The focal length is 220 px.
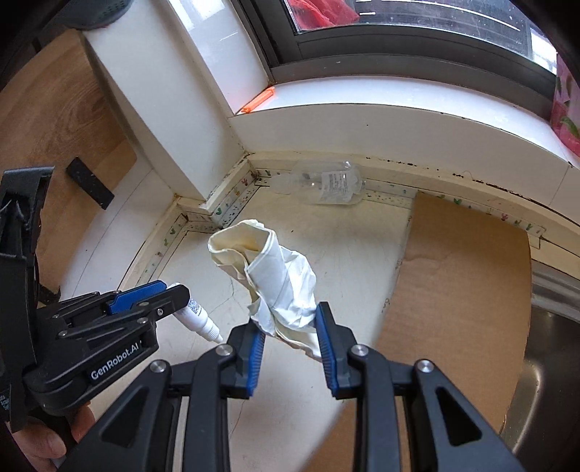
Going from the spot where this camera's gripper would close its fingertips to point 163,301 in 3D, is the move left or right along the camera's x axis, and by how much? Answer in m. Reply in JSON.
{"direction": "left", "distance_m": 0.088}

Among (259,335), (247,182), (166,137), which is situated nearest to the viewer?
(259,335)

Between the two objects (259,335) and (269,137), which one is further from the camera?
(269,137)

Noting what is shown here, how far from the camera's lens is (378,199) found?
0.25 m

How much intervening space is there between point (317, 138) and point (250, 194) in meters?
0.14

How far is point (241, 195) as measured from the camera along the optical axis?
324mm

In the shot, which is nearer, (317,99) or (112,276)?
(317,99)

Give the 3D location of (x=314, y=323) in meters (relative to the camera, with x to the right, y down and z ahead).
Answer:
(0.012, 0.038, 0.109)

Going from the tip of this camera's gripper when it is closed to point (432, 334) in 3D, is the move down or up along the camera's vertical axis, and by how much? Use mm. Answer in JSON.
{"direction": "down", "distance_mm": 36}

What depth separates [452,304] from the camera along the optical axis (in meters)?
0.15

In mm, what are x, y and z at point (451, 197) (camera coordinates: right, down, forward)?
(183, -59, 200)

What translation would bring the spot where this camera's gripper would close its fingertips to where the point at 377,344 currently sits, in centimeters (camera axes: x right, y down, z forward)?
(7.1, 4.3, 3.4)

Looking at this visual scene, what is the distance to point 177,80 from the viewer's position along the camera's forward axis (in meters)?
0.18

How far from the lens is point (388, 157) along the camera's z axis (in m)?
0.22

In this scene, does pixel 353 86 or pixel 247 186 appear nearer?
pixel 353 86

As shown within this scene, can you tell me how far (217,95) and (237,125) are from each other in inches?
2.14

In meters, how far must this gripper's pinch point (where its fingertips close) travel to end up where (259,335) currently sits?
0.04

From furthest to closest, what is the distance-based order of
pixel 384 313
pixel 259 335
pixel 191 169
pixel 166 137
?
pixel 191 169
pixel 166 137
pixel 384 313
pixel 259 335

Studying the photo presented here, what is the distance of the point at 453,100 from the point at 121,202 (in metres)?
0.44

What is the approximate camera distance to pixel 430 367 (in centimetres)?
6.1

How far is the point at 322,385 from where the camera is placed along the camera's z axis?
16.7 centimetres

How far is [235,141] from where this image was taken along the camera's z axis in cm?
29.7

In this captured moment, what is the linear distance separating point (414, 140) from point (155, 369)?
0.872 feet

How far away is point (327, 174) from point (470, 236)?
18.2 centimetres

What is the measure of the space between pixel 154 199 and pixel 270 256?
0.971 feet

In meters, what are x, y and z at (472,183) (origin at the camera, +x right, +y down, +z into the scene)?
(0.198, -0.071, 0.175)

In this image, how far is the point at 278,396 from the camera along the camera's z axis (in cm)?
17.2
